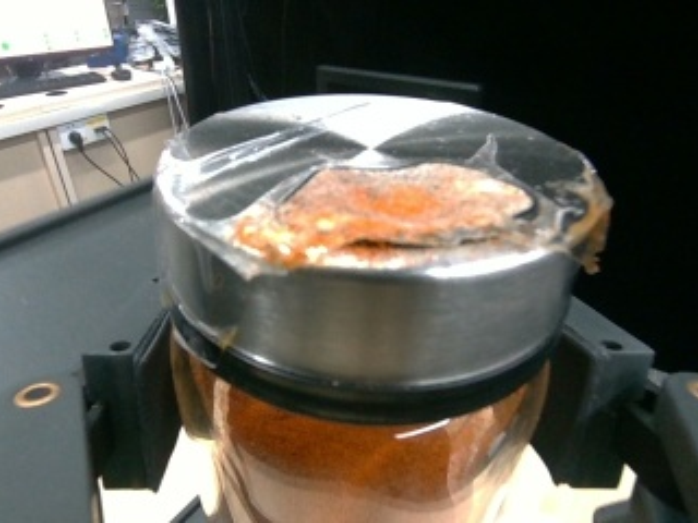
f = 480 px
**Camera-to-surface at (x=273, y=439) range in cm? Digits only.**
6.9

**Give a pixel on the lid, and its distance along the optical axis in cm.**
(x=365, y=197), 7.0 cm

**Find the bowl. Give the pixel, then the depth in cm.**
Bowl not found

